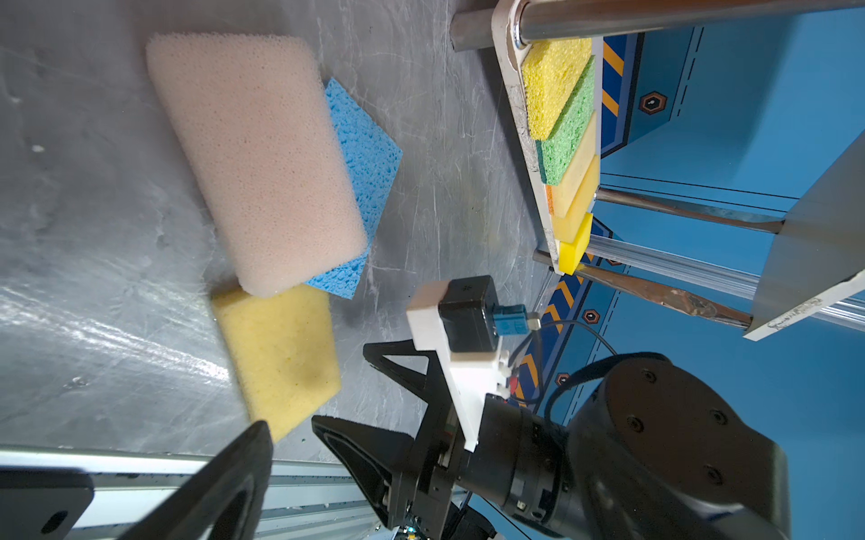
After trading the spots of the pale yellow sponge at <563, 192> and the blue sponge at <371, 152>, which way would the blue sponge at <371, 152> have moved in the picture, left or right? right
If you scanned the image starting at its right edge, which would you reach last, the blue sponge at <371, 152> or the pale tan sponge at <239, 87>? the pale tan sponge
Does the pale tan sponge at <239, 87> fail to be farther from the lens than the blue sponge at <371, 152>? yes
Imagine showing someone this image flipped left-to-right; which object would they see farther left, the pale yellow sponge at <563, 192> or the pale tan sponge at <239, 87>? the pale yellow sponge
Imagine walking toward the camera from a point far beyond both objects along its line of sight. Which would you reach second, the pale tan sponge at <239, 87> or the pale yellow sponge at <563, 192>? the pale tan sponge
